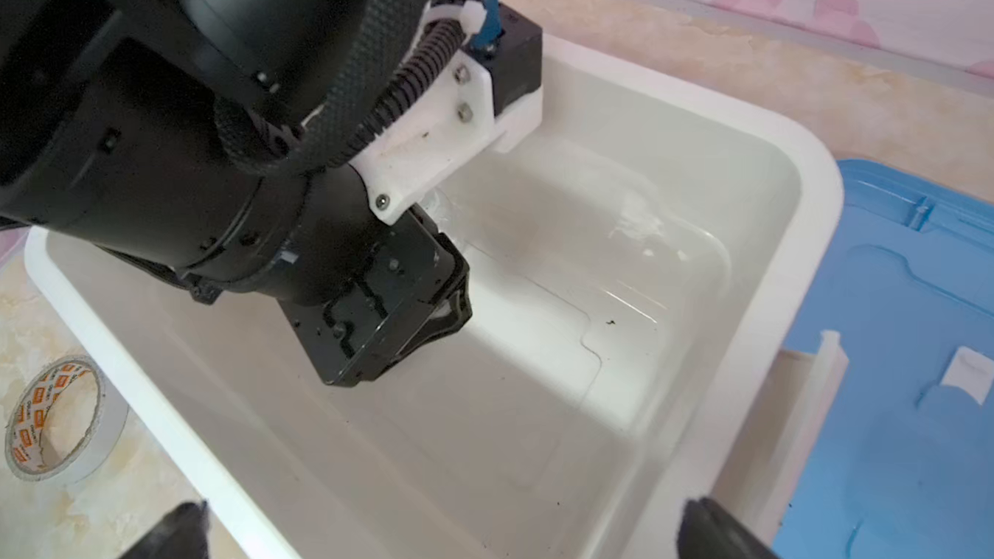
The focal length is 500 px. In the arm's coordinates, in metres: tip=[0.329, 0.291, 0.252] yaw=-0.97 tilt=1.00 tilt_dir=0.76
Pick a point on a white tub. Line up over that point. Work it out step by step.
White tub: pixel (453, 507)
Where the gripper would land: (532, 537)
Offset right in the picture ≈ -0.048 m
Offset up in the picture ≈ 0.017 m
Picture right, in the arm's axes = (cos(yaw), sin(yaw)) = (cos(-0.97), sin(-0.97)) = (0.565, -0.825)
Picture up, in the arm's axes = (-sin(yaw), cos(yaw)) = (0.825, 0.565)
Move = offset right · picture right + offset up · picture up = -0.048 · (0.565, -0.825) + 0.017 · (0.825, 0.565) = (-0.013, 0.049) m
New position = tip + move = (0.329, 0.291) + (-0.013, 0.049) = (0.316, 0.340) m
Distance to move = √((-0.013)² + 0.049²) = 0.051 m
Lined up before the move (within 0.02 m)? 0.051 ≥ 0.02, so no
